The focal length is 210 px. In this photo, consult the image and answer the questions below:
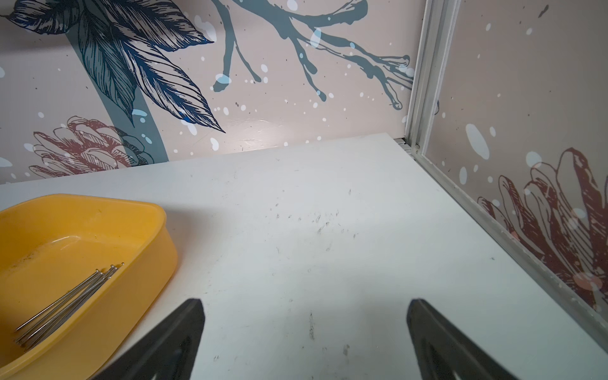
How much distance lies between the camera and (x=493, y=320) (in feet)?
0.607

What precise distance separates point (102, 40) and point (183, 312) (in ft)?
1.757

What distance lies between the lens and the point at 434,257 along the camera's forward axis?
0.780 ft

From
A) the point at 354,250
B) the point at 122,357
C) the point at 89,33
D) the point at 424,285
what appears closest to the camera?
the point at 122,357

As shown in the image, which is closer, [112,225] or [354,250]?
[354,250]

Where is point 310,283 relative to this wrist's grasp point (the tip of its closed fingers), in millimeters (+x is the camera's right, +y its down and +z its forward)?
(6, 44, 131)

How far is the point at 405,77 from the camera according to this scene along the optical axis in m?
0.469

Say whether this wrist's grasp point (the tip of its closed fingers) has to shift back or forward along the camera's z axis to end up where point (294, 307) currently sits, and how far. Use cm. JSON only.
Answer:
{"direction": "forward", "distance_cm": 11.3}

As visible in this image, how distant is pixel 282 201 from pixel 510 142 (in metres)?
0.345

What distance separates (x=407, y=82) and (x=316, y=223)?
0.386 m

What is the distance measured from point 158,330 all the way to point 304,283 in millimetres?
169

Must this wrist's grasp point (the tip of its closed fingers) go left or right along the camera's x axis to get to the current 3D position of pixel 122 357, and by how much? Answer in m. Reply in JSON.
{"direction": "left", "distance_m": 0.055}

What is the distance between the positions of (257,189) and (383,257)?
0.222 m

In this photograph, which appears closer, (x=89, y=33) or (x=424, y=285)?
(x=424, y=285)

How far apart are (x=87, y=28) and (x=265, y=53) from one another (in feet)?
1.024

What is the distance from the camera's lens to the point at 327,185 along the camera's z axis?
1.184ft

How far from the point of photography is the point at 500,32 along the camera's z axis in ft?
0.999

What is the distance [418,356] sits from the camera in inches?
3.45

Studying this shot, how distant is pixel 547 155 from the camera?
26.6 cm

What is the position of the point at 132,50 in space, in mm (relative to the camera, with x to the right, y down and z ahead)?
(-325, -241, 400)

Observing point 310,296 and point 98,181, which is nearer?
point 310,296

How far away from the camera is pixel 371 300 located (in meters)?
0.207

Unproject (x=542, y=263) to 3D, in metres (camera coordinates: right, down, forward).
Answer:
(0.292, 0.087, 0.261)

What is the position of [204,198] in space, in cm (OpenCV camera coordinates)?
(-17.1, 1.7, 36.2)

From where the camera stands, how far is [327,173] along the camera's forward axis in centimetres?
38.9

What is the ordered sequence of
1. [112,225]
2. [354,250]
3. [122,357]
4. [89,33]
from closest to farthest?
[122,357] → [354,250] → [112,225] → [89,33]

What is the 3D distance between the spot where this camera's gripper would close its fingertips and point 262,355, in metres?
0.122
